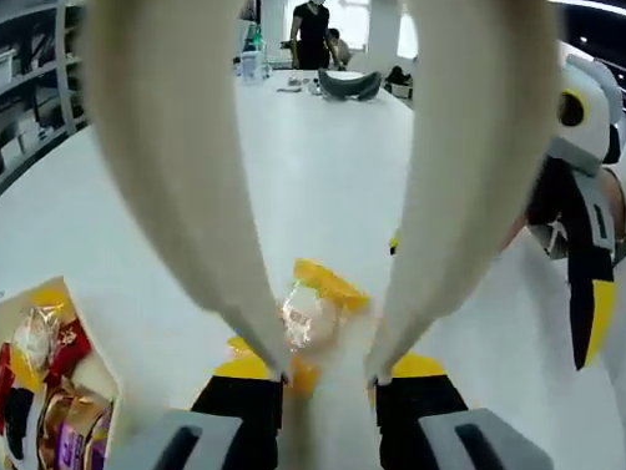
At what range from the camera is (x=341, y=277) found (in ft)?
0.568

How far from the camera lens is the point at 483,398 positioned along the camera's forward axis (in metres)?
0.103

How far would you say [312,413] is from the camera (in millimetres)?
106

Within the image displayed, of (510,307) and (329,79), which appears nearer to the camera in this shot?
(510,307)

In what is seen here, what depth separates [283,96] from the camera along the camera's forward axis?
66.1 cm

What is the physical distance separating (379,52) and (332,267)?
5.174m

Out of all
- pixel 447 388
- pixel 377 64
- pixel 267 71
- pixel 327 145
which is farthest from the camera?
pixel 377 64

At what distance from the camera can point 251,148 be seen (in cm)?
34.7

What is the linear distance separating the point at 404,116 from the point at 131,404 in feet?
2.118

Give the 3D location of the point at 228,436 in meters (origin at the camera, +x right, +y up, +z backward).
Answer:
(-0.023, -0.052, -0.051)

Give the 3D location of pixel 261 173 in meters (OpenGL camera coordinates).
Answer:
(-0.059, 0.068, -0.287)

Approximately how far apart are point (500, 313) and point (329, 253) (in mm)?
136

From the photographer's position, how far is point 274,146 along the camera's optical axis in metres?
0.353

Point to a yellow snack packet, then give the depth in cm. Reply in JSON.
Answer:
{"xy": [311, 313], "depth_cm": 13.9}

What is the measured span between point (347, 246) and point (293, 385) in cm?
11.2

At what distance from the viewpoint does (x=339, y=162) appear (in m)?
0.314

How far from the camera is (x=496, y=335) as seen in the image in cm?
13.3
